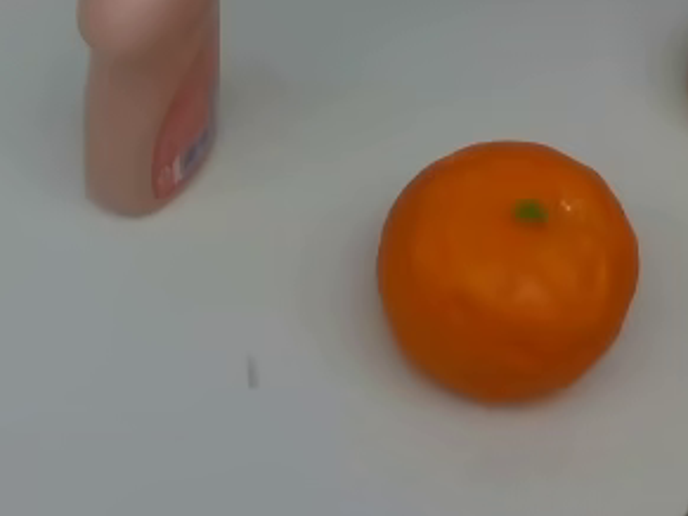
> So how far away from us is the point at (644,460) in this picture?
~0.420 meters
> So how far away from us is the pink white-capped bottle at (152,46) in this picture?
~0.391 meters
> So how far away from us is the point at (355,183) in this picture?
~0.465 meters
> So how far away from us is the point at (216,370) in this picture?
~0.420 meters
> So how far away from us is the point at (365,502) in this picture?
~0.402 meters
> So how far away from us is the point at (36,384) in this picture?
~0.411 meters
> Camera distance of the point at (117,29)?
~0.385 meters
